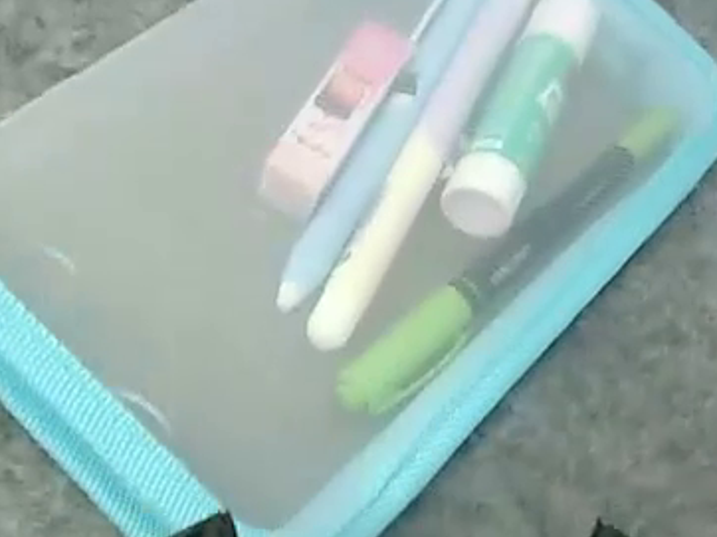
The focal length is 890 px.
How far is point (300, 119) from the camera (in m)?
0.248
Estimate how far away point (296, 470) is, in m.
0.212
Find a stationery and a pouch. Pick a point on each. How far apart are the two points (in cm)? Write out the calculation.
Stationery: pixel (456, 147), depth ≈ 25.4 cm
Pouch: pixel (121, 306), depth ≈ 21.9 cm
Gap in the image plane ≈ 10.0 cm
Depth gap = 25.4 - 21.9 = 3.5 cm
Straight-line distance = √(gap in the image plane² + depth gap²) = √(10.0² + 3.5²) = 10.6 cm
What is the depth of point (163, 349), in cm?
21.7
